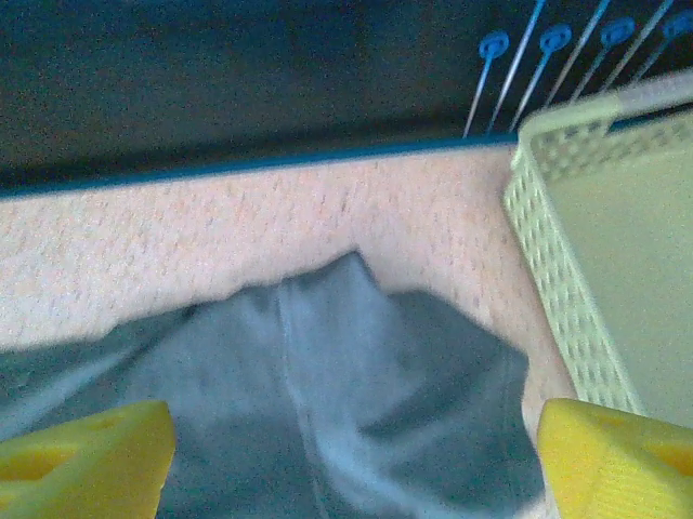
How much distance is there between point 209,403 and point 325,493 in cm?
9.5

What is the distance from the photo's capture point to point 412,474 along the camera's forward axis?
259mm

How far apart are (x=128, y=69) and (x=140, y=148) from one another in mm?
85

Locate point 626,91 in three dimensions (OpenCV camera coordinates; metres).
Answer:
(0.162, -0.101, 0.244)

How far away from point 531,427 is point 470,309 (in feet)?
0.277

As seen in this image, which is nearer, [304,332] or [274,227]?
[304,332]

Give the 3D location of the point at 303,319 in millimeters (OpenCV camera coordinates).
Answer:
(-29, 37, 282)

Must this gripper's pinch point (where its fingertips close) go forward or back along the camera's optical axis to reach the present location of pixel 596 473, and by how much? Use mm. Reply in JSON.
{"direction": "back", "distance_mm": 20}

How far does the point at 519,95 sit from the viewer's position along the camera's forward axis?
299mm

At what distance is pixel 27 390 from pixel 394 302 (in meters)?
0.253

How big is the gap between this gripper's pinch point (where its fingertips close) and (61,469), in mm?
54

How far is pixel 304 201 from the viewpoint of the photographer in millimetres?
327

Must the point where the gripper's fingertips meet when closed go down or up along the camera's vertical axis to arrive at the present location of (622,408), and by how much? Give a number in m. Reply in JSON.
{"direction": "down", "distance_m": 0.039}

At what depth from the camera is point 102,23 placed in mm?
217

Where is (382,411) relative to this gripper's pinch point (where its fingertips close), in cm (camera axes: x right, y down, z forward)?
(2.0, 5.9, 17.4)

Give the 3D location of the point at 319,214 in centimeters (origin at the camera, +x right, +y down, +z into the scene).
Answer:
(-2.1, -3.8, 32.3)

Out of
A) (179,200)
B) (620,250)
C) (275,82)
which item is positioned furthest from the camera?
(179,200)

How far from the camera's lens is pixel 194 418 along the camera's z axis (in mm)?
282

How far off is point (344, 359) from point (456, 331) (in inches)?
2.98

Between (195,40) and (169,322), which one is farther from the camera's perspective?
(169,322)

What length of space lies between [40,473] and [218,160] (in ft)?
0.985

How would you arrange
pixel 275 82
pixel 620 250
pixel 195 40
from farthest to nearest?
pixel 620 250, pixel 275 82, pixel 195 40

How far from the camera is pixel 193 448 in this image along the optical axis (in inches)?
10.91

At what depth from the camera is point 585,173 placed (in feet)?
1.015

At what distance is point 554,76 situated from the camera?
28.3cm

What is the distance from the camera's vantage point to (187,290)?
0.314 metres

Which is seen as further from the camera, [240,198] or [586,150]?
[240,198]
